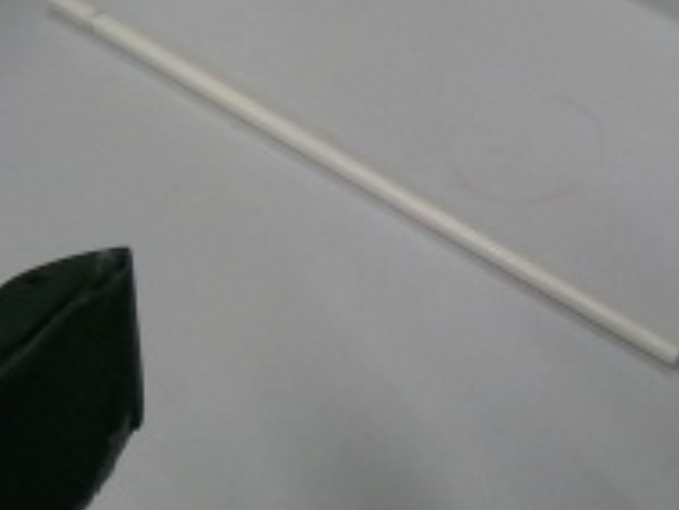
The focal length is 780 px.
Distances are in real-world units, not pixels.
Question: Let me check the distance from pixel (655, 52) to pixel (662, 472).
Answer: 4.7 in

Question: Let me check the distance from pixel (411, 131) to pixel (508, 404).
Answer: 3.4 in

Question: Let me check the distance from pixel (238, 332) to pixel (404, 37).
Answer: 4.2 in

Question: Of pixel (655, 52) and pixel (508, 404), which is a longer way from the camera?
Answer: Pixel (655, 52)

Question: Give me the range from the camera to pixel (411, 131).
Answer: 8.4 in

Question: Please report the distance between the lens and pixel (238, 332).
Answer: 7.4 in

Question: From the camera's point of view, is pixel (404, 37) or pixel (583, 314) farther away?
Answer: Pixel (404, 37)

